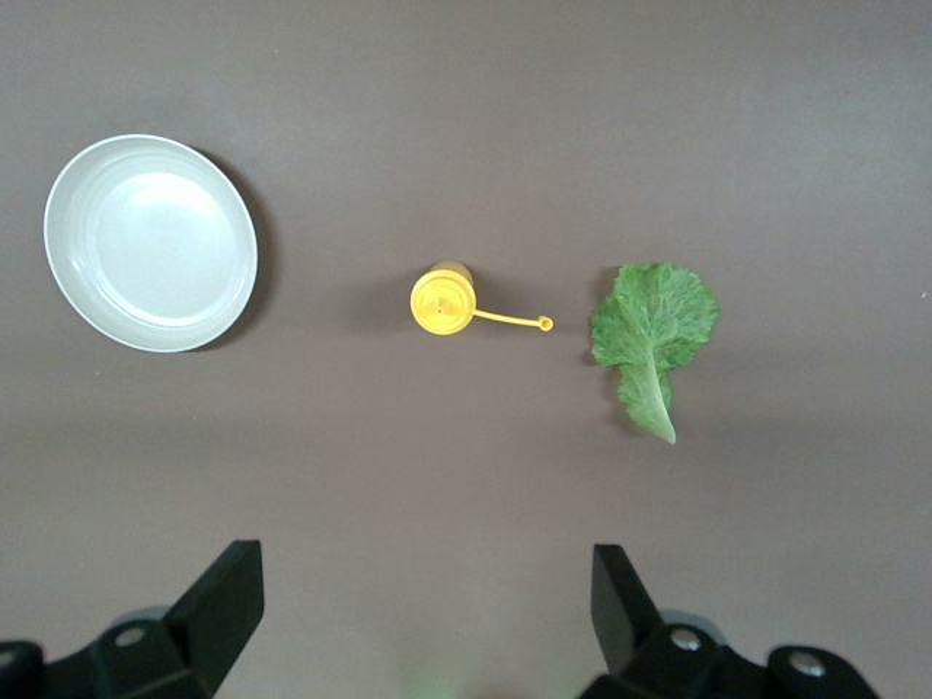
If you stood opposite the camera facing the lens, which side is the leaf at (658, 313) on, right or left?
[A] left [B] right

[A] left

Counting pixel columns from the left edge, does the leaf come after the middle column?
[A] yes [B] no

[A] yes

If the two vertical halves of the frame changed places, would the plate at (150, 233) be found to the right of the centre line?
[A] yes [B] no

[A] yes

Where would you grab the plate at (150, 233), its right or left side, to pull it out toward the nearest side edge of the image?
[A] right [B] left

[B] left

